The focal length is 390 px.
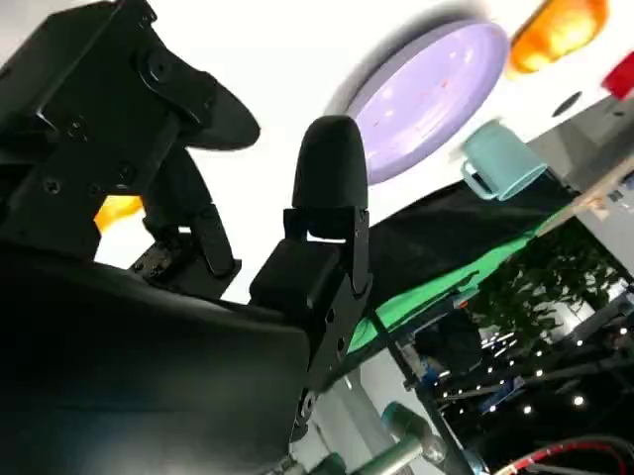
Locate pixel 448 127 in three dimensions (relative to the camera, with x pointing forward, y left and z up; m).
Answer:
(0.440, -0.149, 0.130)

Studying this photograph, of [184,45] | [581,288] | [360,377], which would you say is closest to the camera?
[184,45]

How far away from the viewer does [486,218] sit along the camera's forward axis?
1.09 metres

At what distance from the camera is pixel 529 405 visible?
5115 millimetres

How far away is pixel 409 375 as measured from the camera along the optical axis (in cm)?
85.6

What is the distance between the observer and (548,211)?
112.5 cm

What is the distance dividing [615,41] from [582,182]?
158.7 centimetres

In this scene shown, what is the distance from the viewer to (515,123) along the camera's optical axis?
0.61 m

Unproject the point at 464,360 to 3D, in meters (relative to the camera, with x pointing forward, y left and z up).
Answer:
(2.912, -1.106, -0.903)

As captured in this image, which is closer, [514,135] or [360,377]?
[514,135]

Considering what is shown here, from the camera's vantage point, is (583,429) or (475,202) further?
(583,429)

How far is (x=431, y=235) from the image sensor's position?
1.04m

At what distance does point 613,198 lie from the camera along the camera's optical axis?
222.6 cm

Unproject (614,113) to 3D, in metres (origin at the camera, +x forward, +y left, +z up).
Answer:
(1.822, -1.410, 0.609)

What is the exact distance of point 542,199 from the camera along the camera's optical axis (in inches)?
44.78

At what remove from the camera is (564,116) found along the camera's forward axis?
74.5 cm

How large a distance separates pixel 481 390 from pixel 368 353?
15.727ft

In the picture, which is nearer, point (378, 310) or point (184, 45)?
point (184, 45)

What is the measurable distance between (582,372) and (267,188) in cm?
570.0

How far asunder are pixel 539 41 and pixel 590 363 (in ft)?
18.17

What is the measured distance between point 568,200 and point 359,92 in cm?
109.5

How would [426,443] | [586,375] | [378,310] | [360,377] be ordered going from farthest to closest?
1. [586,375]
2. [360,377]
3. [426,443]
4. [378,310]

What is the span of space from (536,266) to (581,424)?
2283 millimetres
